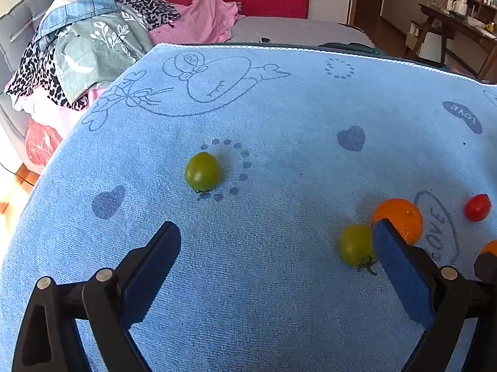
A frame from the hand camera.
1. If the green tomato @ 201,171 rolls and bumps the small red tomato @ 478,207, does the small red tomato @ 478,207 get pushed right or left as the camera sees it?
right
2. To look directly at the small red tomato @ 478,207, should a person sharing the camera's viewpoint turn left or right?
right
